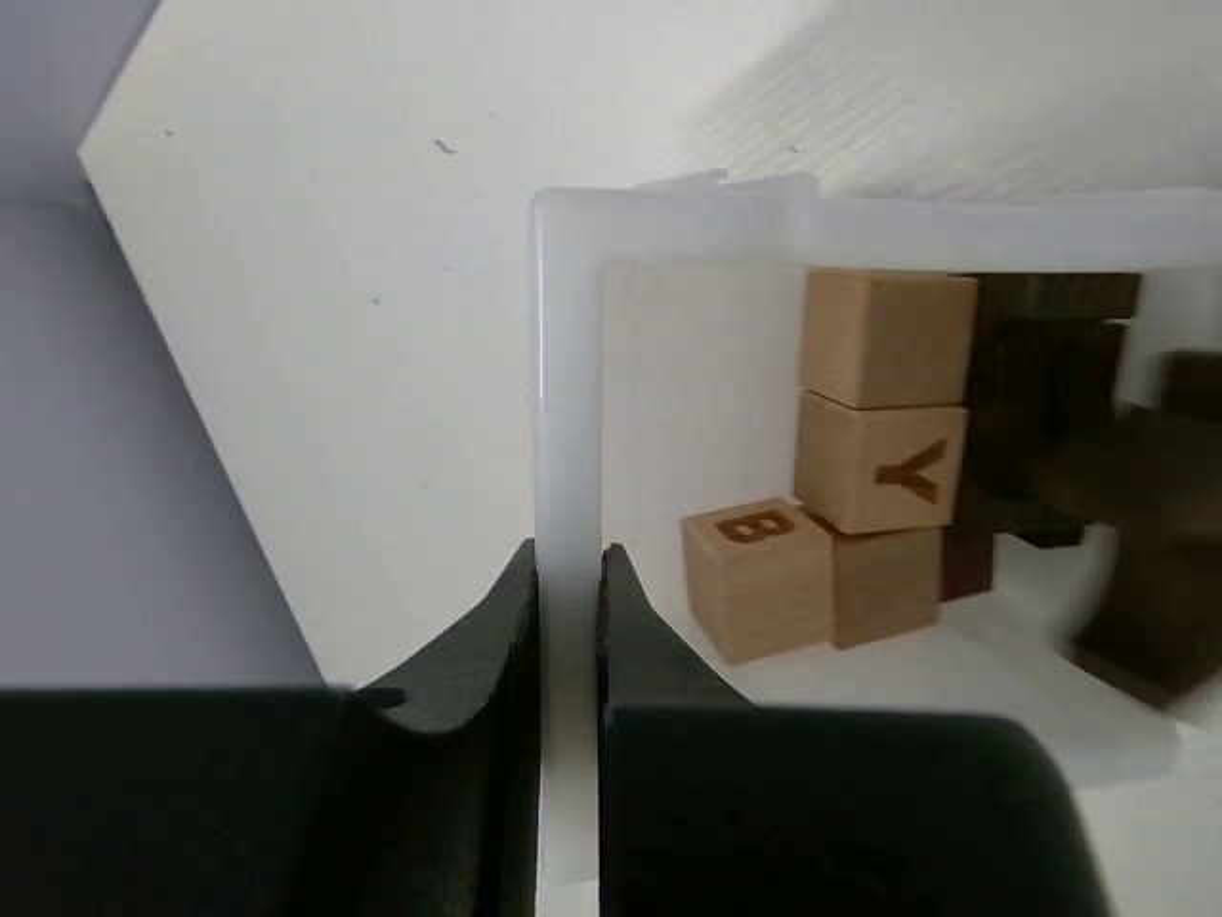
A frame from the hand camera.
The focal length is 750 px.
**To slip past the wood blocks without contact, should the gripper travel along the right or left part of the frame?**
left

**Trimming one side off the image so that the wood blocks stays in, which side goes, the left or right?**
left

